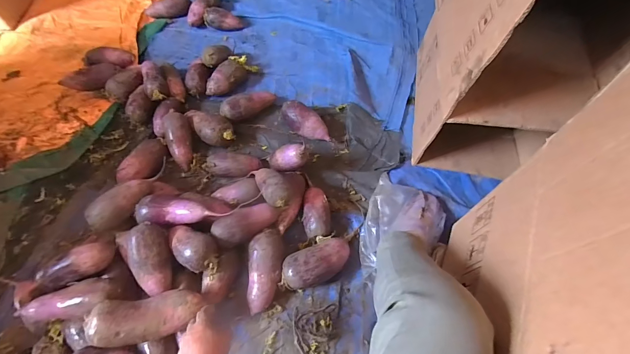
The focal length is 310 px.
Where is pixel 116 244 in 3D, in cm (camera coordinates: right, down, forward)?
(-42.3, 14.3, 65.6)

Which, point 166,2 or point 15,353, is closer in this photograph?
point 15,353

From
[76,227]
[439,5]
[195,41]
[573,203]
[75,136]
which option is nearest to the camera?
[573,203]

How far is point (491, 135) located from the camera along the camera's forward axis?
923mm

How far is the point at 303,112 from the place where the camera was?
0.838 m

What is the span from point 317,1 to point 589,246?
115.0 centimetres

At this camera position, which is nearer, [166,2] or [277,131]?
[277,131]

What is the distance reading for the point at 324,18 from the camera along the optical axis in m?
1.092

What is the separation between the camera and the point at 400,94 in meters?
0.949

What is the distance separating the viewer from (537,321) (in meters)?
0.287

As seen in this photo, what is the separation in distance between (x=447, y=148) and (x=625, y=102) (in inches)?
21.81

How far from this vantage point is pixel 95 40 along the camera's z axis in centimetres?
105.8

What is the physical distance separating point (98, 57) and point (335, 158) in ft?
2.547

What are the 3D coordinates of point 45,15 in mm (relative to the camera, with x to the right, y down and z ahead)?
(-960, -577, 1094)

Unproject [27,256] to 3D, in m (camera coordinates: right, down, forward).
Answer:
(-0.657, 0.181, 0.702)

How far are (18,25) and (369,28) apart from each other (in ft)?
3.976

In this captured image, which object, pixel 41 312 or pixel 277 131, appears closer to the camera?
pixel 41 312

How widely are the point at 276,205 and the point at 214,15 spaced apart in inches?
29.95

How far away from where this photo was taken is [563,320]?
0.261 meters

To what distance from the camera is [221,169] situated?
778 millimetres

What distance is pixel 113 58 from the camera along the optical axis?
937 mm

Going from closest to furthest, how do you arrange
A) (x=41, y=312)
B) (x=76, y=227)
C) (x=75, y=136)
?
(x=41, y=312) → (x=76, y=227) → (x=75, y=136)

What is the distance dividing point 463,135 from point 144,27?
108.7 centimetres
